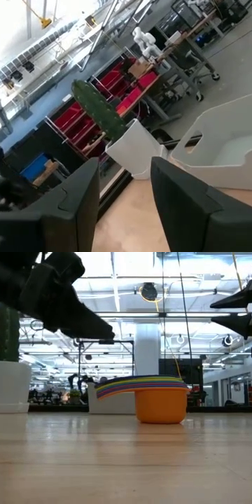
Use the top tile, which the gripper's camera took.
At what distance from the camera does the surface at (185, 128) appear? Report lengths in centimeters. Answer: 316.2cm
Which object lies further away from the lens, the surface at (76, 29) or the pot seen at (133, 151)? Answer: the surface at (76, 29)
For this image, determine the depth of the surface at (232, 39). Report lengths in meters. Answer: 5.149m
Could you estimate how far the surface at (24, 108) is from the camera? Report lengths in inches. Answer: 169.4in
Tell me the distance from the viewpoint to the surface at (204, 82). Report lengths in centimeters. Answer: 422.4cm
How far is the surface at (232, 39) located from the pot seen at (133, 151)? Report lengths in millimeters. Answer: 5433mm
